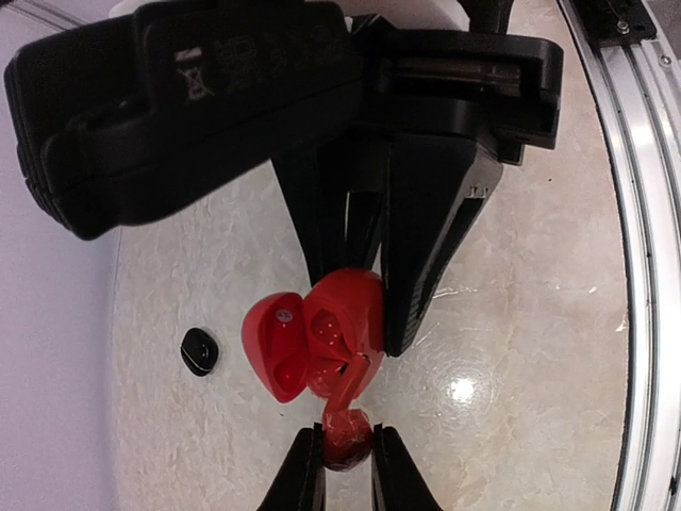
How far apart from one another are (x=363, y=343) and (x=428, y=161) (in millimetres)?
57

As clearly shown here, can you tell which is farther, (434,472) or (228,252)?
(228,252)

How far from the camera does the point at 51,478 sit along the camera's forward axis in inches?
17.03

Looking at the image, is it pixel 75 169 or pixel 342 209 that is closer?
pixel 75 169

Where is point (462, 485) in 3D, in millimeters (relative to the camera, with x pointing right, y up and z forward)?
(93, -176, 242)

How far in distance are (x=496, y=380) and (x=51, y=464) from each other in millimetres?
697

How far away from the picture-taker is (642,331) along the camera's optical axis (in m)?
0.196

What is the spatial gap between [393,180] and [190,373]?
42.1cm

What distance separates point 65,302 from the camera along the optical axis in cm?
52.2

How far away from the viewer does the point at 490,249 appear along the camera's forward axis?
10.57 inches

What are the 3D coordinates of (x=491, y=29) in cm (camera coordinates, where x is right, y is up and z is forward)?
(4.4, 6.7, 9.1)

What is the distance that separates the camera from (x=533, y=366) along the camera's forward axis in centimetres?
23.5

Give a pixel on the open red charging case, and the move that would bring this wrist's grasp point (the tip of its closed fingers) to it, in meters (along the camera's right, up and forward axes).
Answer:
[335,330], offset (-0.003, 0.028, 0.020)

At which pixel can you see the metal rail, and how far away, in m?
(638, 213), 0.209 m

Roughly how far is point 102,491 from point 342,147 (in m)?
0.765

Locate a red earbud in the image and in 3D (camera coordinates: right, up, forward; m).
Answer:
[347, 437], at (0.001, -0.045, 0.087)

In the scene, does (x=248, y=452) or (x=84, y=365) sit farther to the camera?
(x=84, y=365)

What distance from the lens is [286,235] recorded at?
377 mm

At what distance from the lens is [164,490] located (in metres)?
0.431

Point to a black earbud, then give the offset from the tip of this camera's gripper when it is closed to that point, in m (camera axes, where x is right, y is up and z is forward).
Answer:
(199, 351), offset (-0.161, -0.057, 0.299)

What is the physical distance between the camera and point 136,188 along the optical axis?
0.034m
